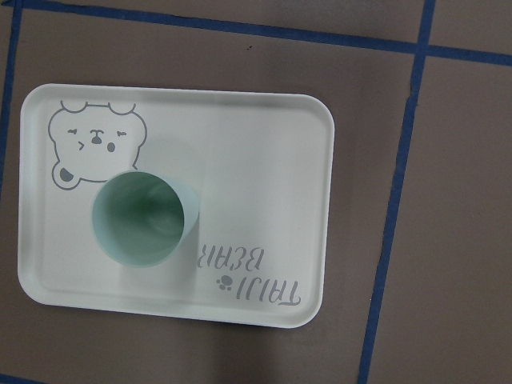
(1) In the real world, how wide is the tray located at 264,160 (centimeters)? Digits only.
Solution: 31.0
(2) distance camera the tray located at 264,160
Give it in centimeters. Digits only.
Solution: 35.8
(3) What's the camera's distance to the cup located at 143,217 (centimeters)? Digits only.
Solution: 36.3
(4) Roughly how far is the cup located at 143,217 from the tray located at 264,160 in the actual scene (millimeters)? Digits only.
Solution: 131
